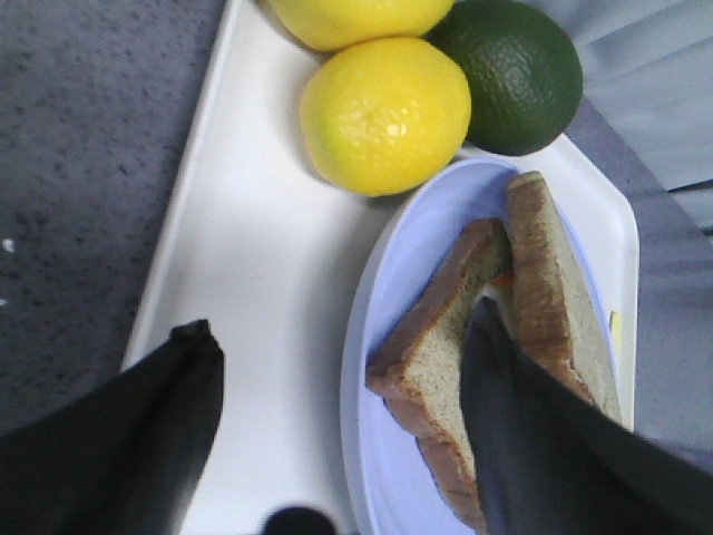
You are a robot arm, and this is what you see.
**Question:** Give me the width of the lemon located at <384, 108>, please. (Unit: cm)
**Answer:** 6.8 centimetres

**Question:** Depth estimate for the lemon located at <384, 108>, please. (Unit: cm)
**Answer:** 19.6 centimetres

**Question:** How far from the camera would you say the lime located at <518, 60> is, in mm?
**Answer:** 250 millimetres

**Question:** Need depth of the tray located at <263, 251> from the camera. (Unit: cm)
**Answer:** 21.0 centimetres

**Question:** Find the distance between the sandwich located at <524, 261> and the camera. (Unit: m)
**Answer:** 0.227 metres

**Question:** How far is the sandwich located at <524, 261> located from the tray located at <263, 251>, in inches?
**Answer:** 4.2 inches

